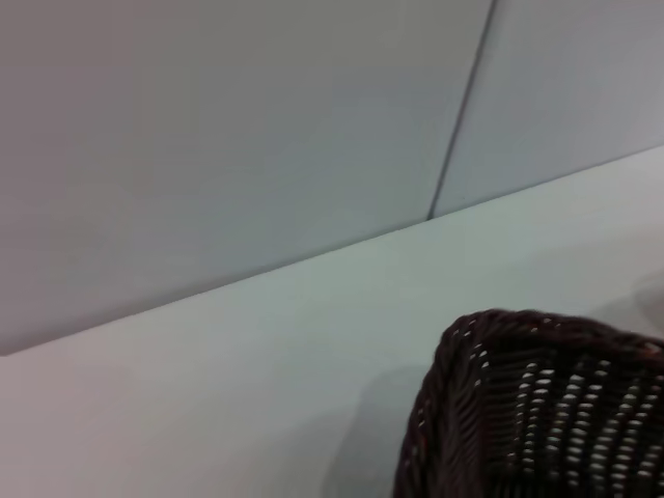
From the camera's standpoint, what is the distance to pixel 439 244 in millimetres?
489

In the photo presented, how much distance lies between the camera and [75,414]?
360 millimetres

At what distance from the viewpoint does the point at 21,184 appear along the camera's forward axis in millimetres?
291

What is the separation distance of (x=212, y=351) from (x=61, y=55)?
0.657ft

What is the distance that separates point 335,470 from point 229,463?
0.058m

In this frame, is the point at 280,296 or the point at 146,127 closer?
the point at 146,127

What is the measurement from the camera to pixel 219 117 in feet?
1.048

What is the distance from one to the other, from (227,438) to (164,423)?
0.037 meters

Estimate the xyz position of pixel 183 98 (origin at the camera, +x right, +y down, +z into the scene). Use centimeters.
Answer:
(-6.7, -7.3, 30.1)

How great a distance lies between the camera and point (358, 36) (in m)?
0.330

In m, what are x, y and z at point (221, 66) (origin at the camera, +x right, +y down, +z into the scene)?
(-0.049, -0.087, 0.299)

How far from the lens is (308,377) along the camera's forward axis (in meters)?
0.389

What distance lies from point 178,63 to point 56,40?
0.053 meters

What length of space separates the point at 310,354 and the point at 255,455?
7.6 centimetres

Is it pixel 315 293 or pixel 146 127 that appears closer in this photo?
pixel 146 127

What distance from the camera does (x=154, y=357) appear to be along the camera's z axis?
0.388 m

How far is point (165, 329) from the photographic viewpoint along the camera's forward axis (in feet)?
1.308

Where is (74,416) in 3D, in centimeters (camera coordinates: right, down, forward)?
(-14.1, 9.3, 35.9)

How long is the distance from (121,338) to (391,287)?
185 millimetres

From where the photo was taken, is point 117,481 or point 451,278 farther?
point 451,278

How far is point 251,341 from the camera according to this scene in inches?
15.89
